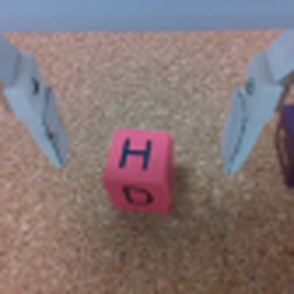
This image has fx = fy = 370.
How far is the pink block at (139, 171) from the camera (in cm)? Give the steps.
True size: about 3.7 cm
Edges: (106, 171), (173, 171)
Size in pixels = 173 - 106 = 67 px
Depth = focal length * true size / size in pixels = 370 * 3.7 / 67 = 20.4 cm
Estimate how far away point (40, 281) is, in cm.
21.1
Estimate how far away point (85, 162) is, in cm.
25.7
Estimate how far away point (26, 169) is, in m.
0.259
